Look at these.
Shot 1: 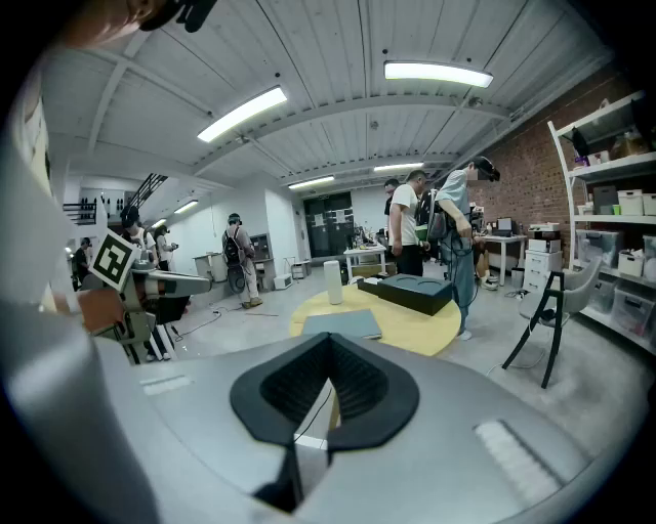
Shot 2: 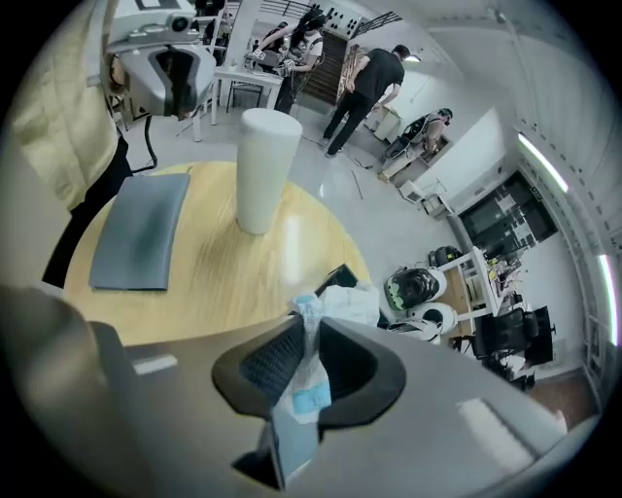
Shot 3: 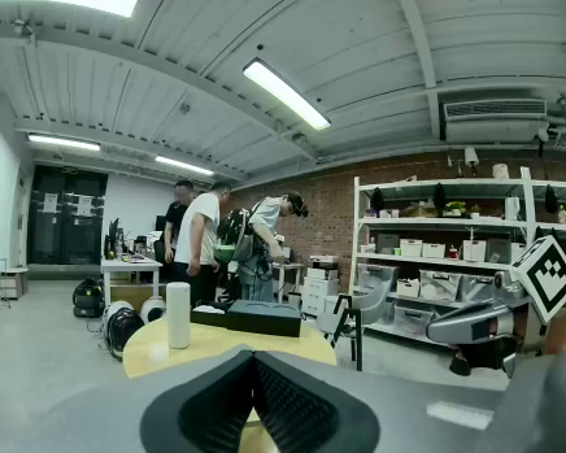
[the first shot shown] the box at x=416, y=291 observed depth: 0.45m
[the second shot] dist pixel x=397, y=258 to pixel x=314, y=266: 1.63m
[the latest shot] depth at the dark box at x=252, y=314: 0.58m
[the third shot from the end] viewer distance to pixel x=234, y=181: 3.48m
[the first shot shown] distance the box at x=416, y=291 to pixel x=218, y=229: 4.95m
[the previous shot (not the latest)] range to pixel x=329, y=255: 0.28m
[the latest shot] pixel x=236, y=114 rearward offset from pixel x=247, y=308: 2.09m
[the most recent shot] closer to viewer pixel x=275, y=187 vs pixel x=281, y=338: Pixel x=281, y=338
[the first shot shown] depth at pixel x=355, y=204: 5.15m
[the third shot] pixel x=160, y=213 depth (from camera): 4.68m
